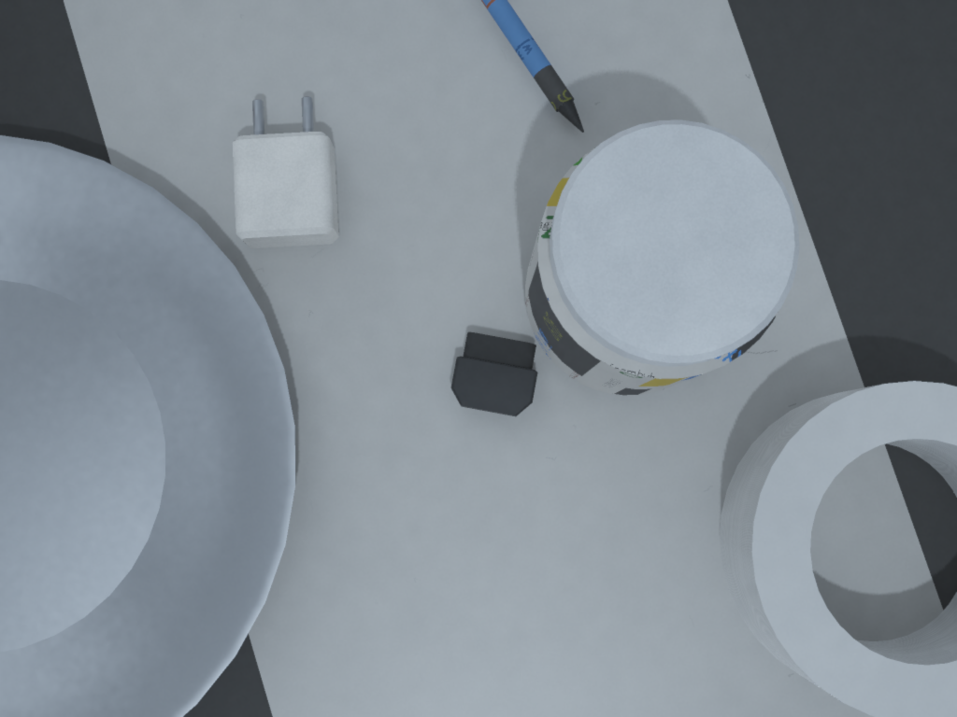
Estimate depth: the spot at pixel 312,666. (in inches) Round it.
It's 16 inches away.

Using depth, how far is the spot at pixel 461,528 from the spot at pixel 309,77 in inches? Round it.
I'd say 7 inches.

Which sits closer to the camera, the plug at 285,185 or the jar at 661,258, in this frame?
The jar.

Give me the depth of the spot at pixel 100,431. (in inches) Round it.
Roughly 16 inches.

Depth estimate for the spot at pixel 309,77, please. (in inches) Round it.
Maybe 17 inches.

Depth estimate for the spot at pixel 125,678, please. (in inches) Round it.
I'd estimate 15 inches.

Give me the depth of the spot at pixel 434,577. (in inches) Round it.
Roughly 16 inches.

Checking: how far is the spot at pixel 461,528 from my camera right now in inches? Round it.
Roughly 16 inches from the viewpoint.

